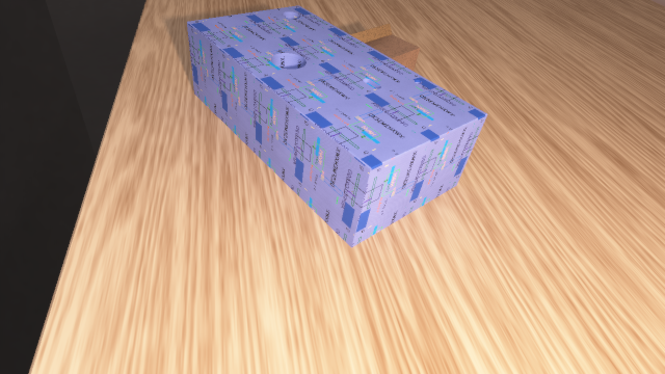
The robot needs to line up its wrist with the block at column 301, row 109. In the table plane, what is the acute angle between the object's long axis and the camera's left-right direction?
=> 50°
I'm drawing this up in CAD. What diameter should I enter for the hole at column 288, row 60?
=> 0.026 m
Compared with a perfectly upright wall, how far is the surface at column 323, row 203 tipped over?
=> 0°
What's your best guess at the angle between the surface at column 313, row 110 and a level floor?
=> 0°
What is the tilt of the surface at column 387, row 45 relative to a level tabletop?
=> 0°
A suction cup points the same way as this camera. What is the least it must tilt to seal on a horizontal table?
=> 49°
